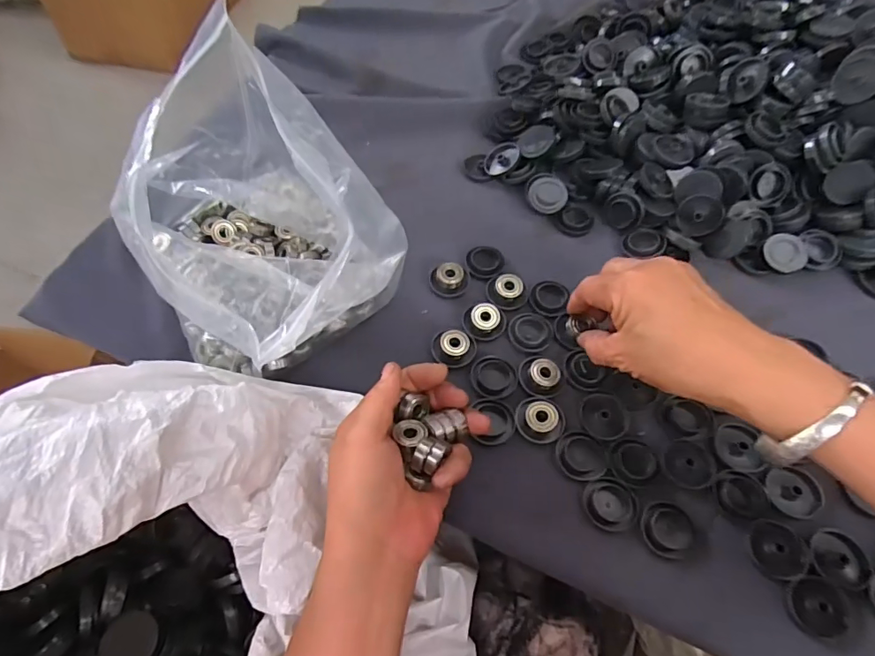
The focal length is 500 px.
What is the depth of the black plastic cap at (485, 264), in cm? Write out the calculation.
Opposite edges: (466, 262), (505, 262)
Real size ≈ 3.3 cm
Size in the image = 505 - 466 = 39 px
Distance from the camera = focal length * real size / size in the image = 500 * 3.3 / 39 = 42.3 cm
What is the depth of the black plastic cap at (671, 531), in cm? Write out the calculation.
Opposite edges: (668, 503), (668, 559)
Real size ≈ 3.5 cm
Size in the image = 559 - 503 = 56 px
Distance from the camera = focal length * real size / size in the image = 500 * 3.5 / 56 = 31.2 cm
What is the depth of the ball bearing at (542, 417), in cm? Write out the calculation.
Opposite edges: (524, 417), (560, 417)
Real size ≈ 2.5 cm
Size in the image = 560 - 524 = 36 px
Distance from the camera = focal length * real size / size in the image = 500 * 2.5 / 36 = 34.7 cm
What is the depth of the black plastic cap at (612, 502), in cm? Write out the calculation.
Opposite edges: (583, 505), (636, 505)
Real size ≈ 3.4 cm
Size in the image = 636 - 583 = 53 px
Distance from the camera = focal length * real size / size in the image = 500 * 3.4 / 53 = 32.1 cm
